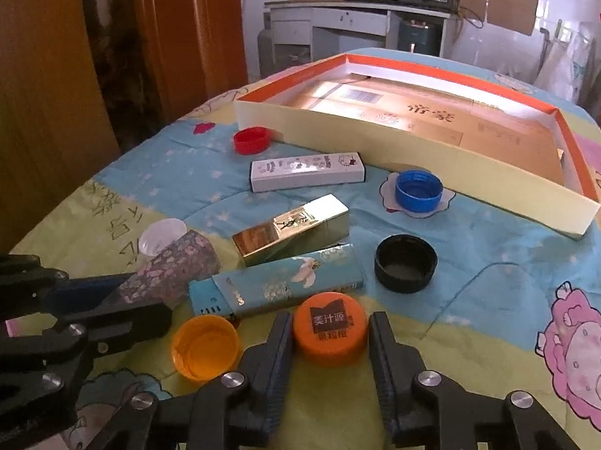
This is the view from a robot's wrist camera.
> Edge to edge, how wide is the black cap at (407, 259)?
The black cap at (407, 259) is roughly 2.9cm across.
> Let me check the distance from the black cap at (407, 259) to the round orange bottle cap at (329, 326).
The segment joining the black cap at (407, 259) and the round orange bottle cap at (329, 326) has a length of 5.3cm.
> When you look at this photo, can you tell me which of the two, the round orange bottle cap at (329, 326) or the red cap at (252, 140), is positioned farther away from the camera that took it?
Ranking the round orange bottle cap at (329, 326) and the red cap at (252, 140) by depth, the farther comes out as the red cap.
